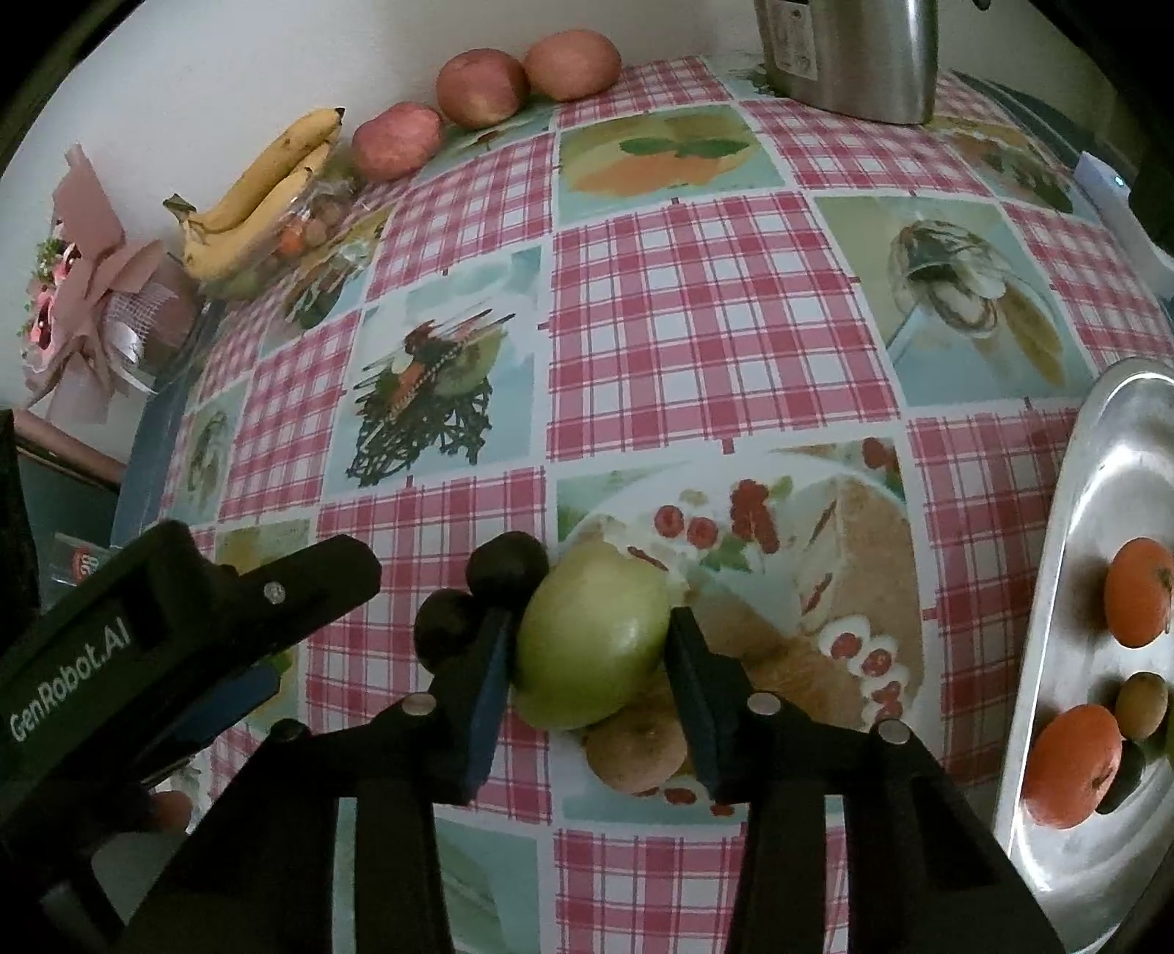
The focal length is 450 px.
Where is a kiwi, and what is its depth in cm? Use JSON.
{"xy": [507, 568], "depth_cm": 13.0}
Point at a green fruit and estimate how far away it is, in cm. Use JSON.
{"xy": [593, 630], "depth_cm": 10.0}
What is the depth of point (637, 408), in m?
0.150
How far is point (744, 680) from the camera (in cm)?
8.3
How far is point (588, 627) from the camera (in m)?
0.100
